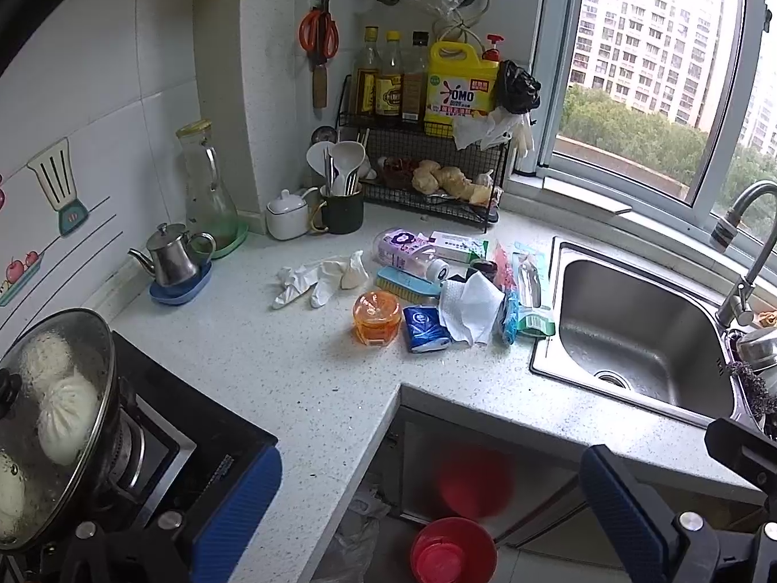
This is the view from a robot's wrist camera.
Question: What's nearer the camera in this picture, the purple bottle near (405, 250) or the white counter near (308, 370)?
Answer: white counter

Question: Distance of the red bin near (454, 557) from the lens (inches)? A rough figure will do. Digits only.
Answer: 35

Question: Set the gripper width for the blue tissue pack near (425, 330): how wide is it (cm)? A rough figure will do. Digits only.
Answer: 5

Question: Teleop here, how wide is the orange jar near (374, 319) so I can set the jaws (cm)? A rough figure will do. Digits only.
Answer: 6

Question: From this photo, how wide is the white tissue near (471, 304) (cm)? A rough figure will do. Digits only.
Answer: 9

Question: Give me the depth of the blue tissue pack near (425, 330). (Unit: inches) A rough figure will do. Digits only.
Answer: 19

